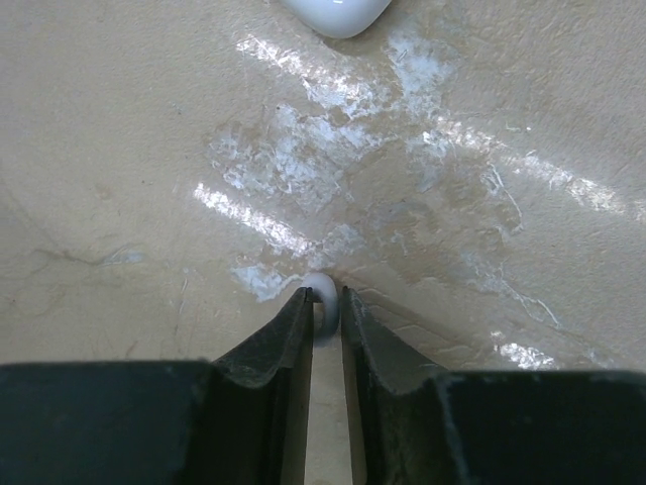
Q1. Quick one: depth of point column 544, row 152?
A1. 13.2 cm.

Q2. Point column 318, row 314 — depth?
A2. 15.8 cm.

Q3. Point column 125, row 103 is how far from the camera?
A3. 17.0 cm.

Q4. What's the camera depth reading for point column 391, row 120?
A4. 14.3 cm.

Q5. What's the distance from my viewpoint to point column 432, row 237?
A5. 14.6 cm.

